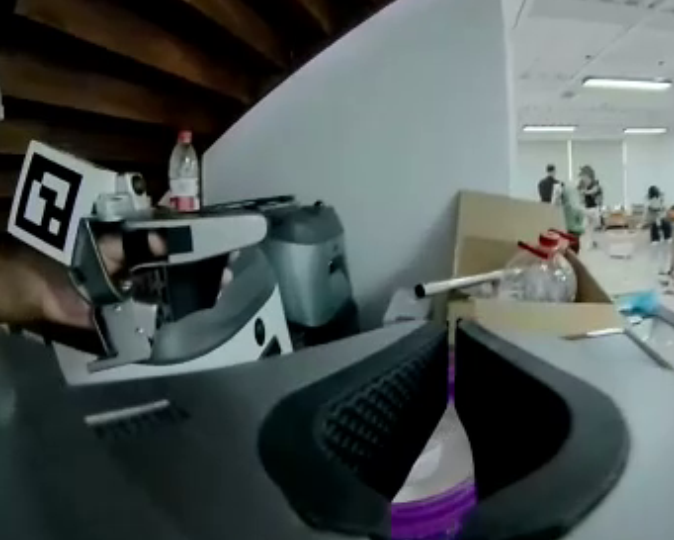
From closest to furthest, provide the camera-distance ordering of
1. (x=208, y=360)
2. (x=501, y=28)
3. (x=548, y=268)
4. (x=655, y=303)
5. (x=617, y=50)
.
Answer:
1. (x=208, y=360)
2. (x=548, y=268)
3. (x=655, y=303)
4. (x=501, y=28)
5. (x=617, y=50)

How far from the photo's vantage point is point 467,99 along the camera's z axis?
46.70 inches

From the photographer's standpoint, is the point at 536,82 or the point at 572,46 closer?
the point at 572,46

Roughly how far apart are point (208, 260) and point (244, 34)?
1200 millimetres

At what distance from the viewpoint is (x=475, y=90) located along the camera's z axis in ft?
3.80

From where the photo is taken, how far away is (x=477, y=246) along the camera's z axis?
1238 millimetres

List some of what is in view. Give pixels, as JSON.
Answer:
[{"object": "bottle", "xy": [420, 521]}]

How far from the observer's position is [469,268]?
121.9 centimetres

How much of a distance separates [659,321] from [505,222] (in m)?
0.86

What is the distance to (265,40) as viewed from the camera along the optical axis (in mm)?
1135

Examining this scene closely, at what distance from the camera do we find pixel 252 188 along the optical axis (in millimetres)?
1671

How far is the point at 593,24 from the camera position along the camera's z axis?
116.4 centimetres

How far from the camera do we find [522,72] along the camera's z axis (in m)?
2.54

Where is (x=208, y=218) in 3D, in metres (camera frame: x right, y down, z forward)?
(-0.095, -0.033, 0.227)

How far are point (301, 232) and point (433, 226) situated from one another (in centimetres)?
69.7

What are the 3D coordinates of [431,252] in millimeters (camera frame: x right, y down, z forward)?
(469, -78, 1482)

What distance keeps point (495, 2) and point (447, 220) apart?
1212mm
